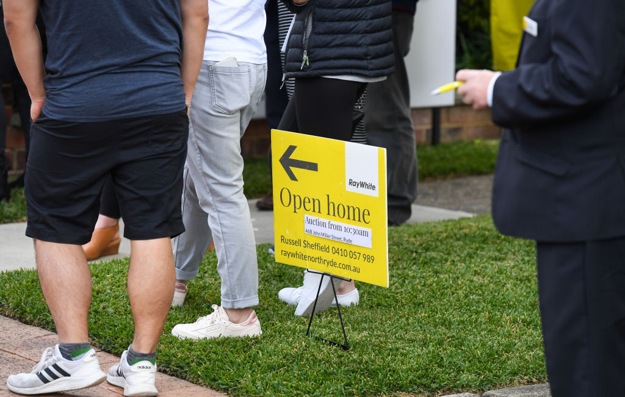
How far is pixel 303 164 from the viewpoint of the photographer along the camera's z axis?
7.20 m

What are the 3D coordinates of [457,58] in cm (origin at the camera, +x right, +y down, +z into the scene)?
(190, -184, 2209)

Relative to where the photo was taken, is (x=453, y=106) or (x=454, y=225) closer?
(x=454, y=225)

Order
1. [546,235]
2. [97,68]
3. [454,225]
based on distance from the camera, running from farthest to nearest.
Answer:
[454,225], [97,68], [546,235]

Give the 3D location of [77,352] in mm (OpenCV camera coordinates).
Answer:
(-819, 538, 5883)

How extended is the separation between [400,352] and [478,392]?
0.58 m

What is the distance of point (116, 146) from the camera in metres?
5.77

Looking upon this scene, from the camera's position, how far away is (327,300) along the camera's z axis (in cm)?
783

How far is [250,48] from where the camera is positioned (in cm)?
693

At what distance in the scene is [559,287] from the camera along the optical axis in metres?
4.32

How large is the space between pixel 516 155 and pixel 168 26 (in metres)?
1.88

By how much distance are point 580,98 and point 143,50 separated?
84.8 inches

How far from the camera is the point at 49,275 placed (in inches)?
232

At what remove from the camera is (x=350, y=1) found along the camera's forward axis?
733 centimetres

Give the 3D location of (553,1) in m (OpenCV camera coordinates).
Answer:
(0.59, -0.48, 4.11)

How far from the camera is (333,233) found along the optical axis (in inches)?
281

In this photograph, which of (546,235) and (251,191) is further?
(251,191)

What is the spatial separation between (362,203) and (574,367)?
2582 millimetres

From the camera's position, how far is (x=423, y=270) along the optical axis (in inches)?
370

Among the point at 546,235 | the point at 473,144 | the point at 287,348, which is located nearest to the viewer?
the point at 546,235

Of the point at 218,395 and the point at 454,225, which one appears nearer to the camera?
the point at 218,395

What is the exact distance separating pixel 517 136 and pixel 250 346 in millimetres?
2764

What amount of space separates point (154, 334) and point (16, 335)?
143 centimetres
